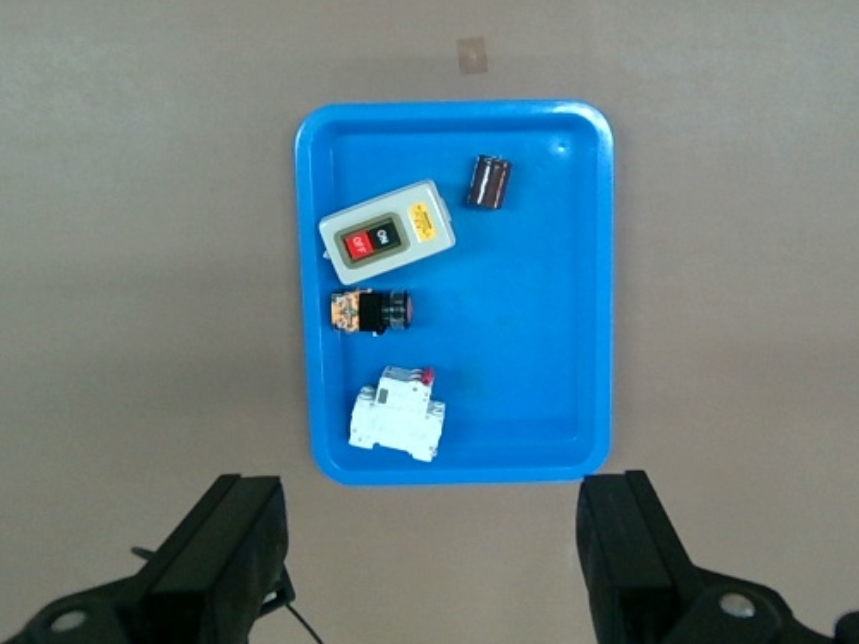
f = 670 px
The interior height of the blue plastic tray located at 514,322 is 0.031 meters.
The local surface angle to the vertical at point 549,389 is 89°.
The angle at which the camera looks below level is 76°.
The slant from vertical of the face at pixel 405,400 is 84°.
